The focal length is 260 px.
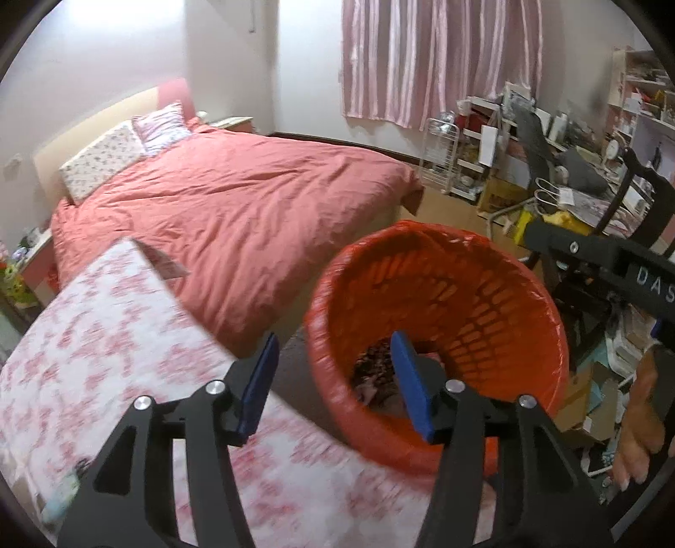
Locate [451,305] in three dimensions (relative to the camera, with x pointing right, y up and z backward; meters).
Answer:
(0.170, -0.044, -0.358)

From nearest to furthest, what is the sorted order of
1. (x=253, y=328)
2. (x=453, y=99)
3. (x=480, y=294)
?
(x=480, y=294) < (x=253, y=328) < (x=453, y=99)

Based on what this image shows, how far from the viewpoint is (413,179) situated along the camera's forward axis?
1.091 metres

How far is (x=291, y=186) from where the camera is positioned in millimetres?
871

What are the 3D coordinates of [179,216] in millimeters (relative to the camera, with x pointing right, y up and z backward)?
(-564, 215, -793)

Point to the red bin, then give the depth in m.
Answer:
(435, 337), 0.418 m

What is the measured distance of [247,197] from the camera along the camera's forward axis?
0.846 meters

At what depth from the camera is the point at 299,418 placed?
0.496 ft

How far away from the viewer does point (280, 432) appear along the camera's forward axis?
14.2 centimetres

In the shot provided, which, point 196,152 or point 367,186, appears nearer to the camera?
point 367,186

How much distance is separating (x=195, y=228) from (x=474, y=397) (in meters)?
0.849

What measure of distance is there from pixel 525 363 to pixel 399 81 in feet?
7.629

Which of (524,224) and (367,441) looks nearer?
(367,441)

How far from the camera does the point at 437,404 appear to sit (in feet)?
0.235

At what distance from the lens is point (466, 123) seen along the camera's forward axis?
1402 mm

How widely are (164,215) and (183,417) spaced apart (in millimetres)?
997

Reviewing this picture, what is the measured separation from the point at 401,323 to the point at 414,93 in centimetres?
211.1

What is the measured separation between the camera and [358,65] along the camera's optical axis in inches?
69.35
